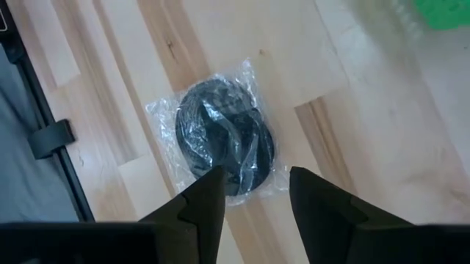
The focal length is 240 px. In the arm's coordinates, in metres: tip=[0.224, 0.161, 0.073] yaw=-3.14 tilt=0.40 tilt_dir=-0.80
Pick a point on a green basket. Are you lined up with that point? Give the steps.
Green basket: at (446, 13)
Spot straight below the gripper: (278, 148)
Gap right in the picture ≈ 0.097 m
Gap up in the picture ≈ 0.086 m
Picture right, in the arm's axes = (cos(yaw), sin(yaw)) = (cos(-3.14), sin(-3.14)) = (-1.000, -0.002)
Picture up, in the arm's axes = (-sin(yaw), cos(yaw)) = (0.002, -1.000)
Move = gap right * picture right + gap up * picture up = 0.097 * (-1.000, -0.002) + 0.086 * (0.002, -1.000) = (-0.097, -0.086) m
Goal = tip + move = (0.224, 0.161) + (-0.097, -0.086) = (0.127, 0.075) m
Distance to move = sqrt((-0.097)^2 + (-0.086)^2) = 0.130 m
Lined up (within 0.02 m)? 0.130 >= 0.02, so no
